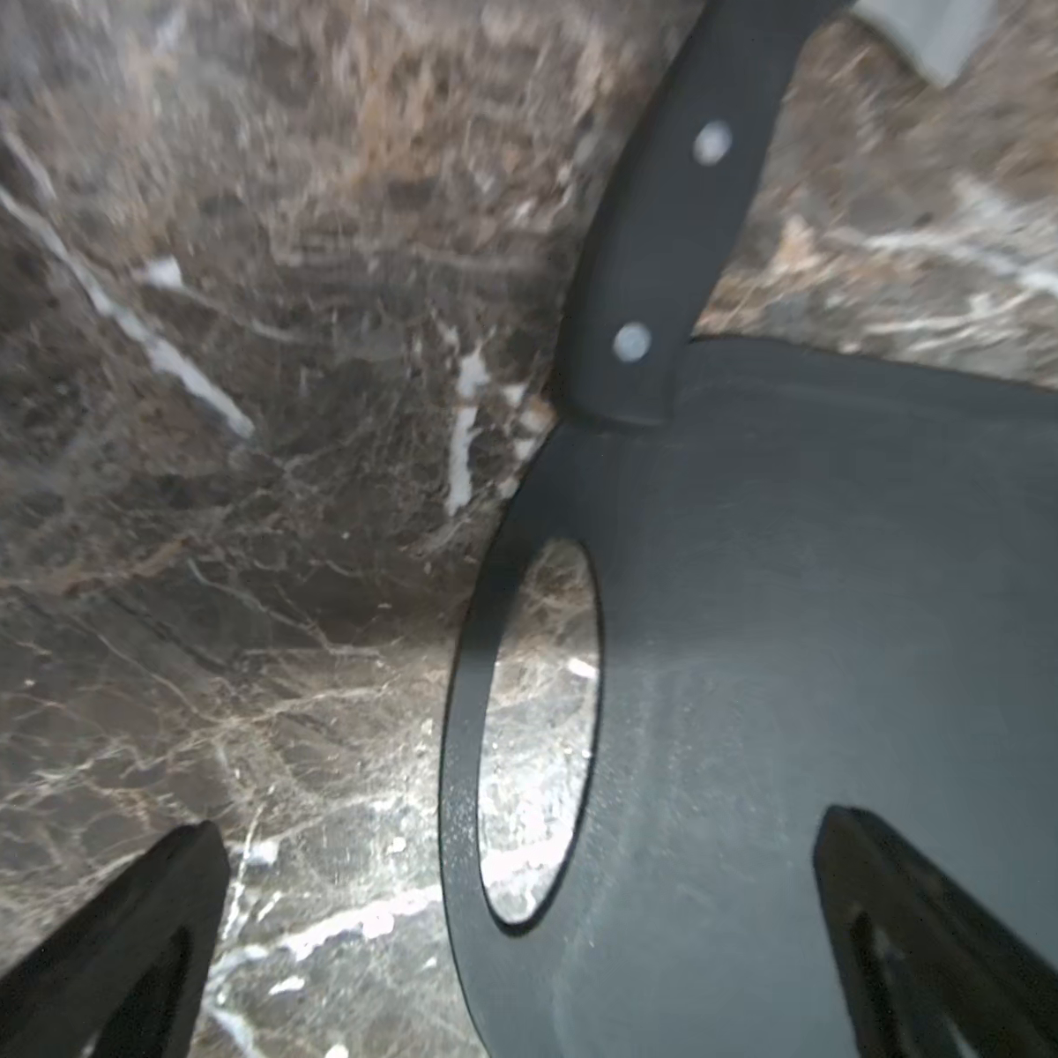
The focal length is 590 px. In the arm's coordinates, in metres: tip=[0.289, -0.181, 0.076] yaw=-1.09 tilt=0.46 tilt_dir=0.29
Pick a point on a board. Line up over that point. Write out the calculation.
Board: pixel (956, 596)
Where the gripper would land: (487, 714)
Gap right in the picture ~ 0.133 m
Gap up in the picture ~ 0.028 m
Picture right, in the arm's axes = (cos(yaw), sin(yaw)) = (cos(-1.09), sin(-1.09)) = (0.462, -0.887)
Picture up, in the arm's axes = (-sin(yaw), cos(yaw)) = (0.887, 0.462)
Move = gap right * picture right + gap up * picture up = 0.133 * (0.462, -0.887) + 0.028 * (0.887, 0.462) = (0.086, -0.105) m
Goal = tip + move = (0.289, -0.181) + (0.086, -0.105) = (0.375, -0.286) m
Distance to move = sqrt(0.086**2 + (-0.105)**2) = 0.136 m
Lined up to begin with (within 0.02 m)? 0.136 >= 0.02, so no
